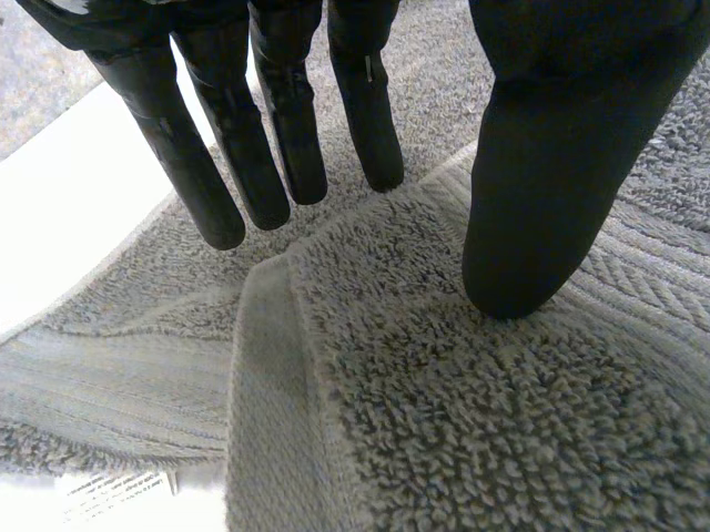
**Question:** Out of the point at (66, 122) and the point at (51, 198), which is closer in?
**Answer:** The point at (51, 198).

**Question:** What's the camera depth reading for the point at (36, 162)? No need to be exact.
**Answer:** 484 mm.

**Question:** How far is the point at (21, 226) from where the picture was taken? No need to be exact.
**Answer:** 414 mm.

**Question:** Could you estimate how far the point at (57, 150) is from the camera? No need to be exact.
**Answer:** 483 mm.

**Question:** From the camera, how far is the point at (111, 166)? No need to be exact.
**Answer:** 421 mm.

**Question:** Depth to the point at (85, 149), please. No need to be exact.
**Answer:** 460 mm.

